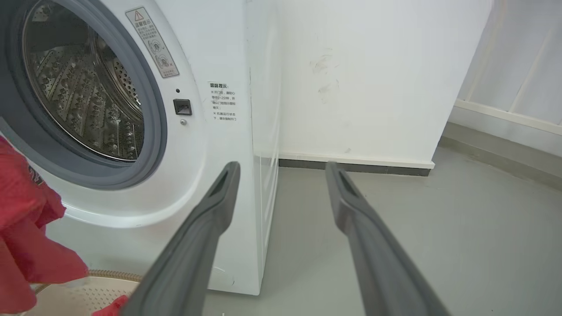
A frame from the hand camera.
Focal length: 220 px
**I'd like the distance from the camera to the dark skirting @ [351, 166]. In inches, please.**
Approximately 39.2 in

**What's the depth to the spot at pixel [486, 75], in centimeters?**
Approximately 115.4 cm

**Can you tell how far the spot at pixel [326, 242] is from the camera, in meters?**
Approximately 0.678 m

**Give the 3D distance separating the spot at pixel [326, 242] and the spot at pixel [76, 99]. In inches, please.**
Approximately 31.3 in

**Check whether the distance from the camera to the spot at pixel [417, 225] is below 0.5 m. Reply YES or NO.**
NO

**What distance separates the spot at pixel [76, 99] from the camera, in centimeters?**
Approximately 52.1 cm

